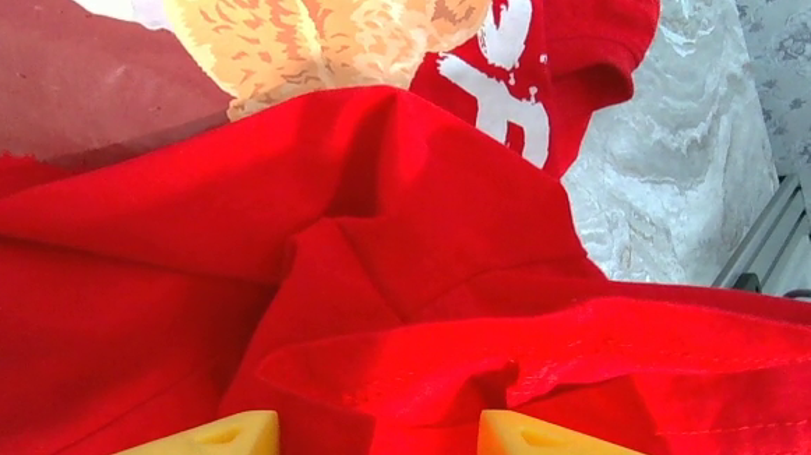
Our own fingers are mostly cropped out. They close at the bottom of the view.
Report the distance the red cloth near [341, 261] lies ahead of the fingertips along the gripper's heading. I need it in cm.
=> 5.5 cm.
